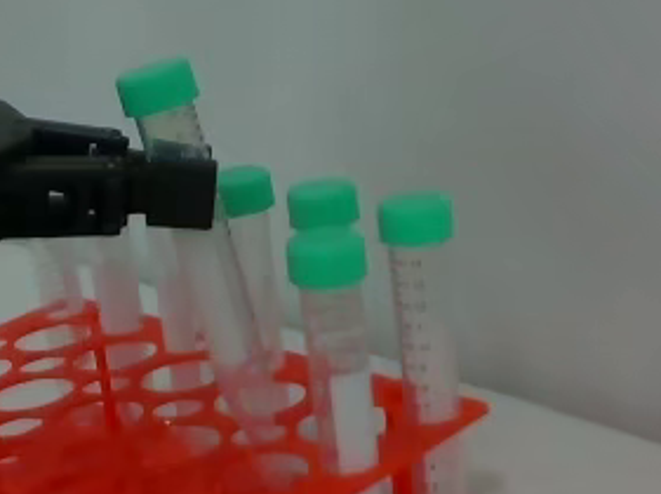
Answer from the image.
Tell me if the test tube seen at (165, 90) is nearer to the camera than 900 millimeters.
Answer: yes
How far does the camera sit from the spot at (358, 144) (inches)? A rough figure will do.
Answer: 23 inches
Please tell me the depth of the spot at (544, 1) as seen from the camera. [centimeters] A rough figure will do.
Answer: 50 centimeters
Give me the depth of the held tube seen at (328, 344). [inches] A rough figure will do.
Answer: 15 inches
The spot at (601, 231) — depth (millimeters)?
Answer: 519 millimeters
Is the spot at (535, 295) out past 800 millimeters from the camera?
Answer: no
